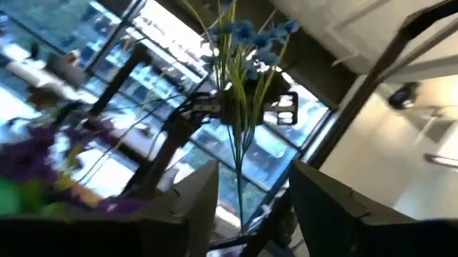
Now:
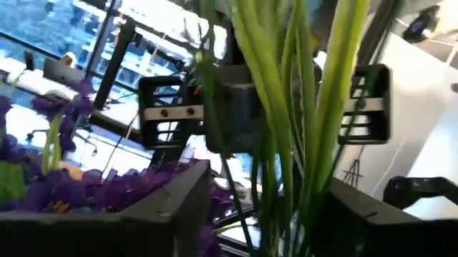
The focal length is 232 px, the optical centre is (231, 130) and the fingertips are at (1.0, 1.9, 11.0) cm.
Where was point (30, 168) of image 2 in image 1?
[47, 184]
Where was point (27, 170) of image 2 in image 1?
[44, 185]
